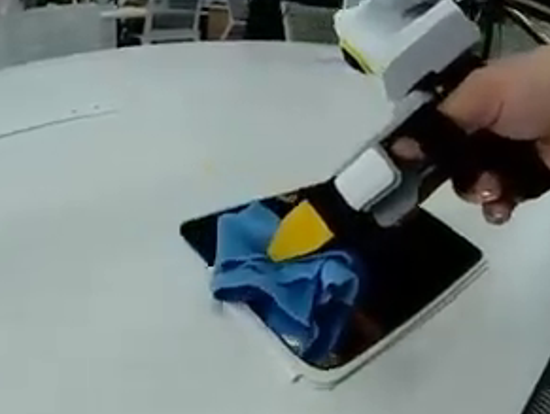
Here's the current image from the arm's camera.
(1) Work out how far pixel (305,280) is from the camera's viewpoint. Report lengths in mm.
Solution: Roughly 232 mm from the viewpoint.
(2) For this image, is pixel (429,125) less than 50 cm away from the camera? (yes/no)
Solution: yes
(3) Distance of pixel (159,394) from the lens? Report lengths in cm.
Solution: 18.9 cm or so.
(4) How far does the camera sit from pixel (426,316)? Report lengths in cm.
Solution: 27.0 cm.
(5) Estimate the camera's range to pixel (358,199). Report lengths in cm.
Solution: Depth: 21.4 cm.
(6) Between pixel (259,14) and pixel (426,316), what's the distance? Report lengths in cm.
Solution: Best guess: 176.1 cm.
